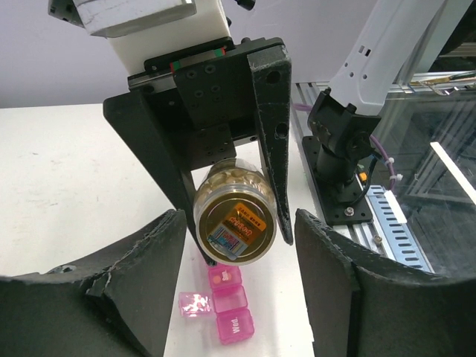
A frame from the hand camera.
distance camera the pink pill organiser located at [227, 301]

0.337 metres

If I wanted my jaws lined up with the pink pill organiser located at [227, 301], how far would I slide sideways?

0.013 metres to the left

